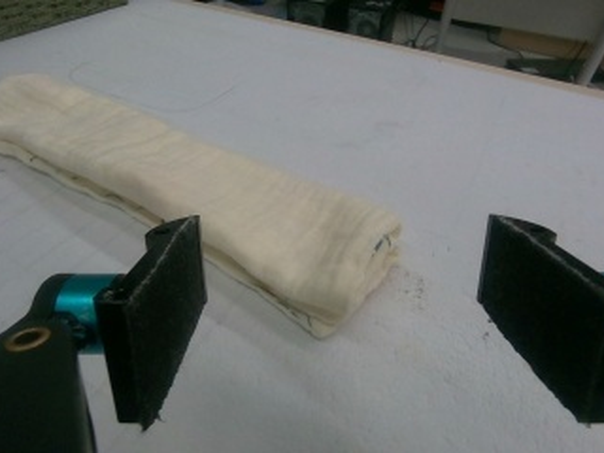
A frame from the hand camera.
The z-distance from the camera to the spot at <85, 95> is 28.8 centimeters.
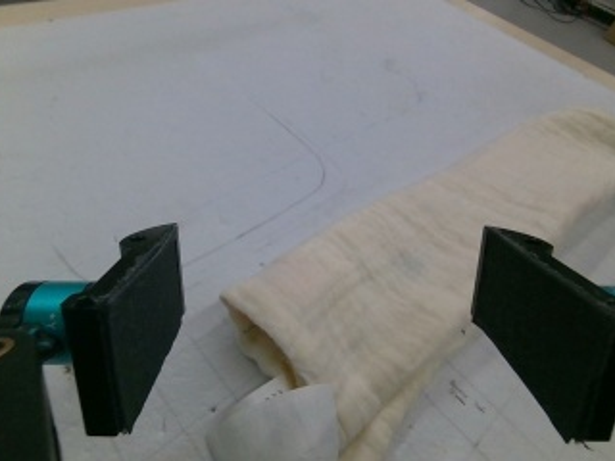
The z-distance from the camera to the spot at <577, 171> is 24.9 centimeters.
